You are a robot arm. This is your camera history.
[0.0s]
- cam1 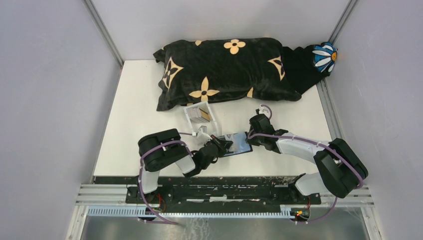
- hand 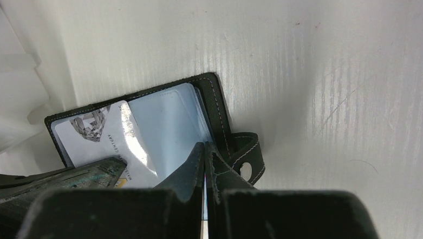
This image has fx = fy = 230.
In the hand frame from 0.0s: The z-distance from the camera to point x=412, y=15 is 10.6cm.
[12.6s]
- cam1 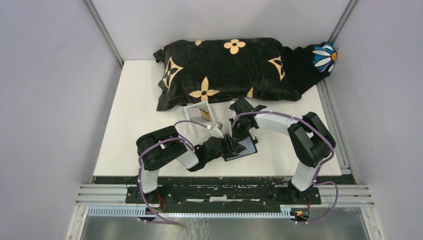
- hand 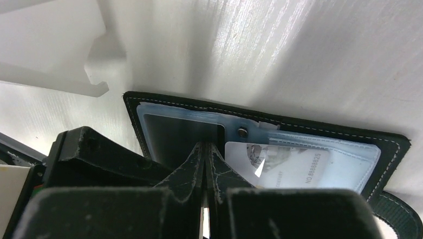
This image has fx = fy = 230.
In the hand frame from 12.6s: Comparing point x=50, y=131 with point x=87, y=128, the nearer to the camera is point x=87, y=128.
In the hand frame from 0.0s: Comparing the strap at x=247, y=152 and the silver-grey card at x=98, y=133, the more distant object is the silver-grey card.
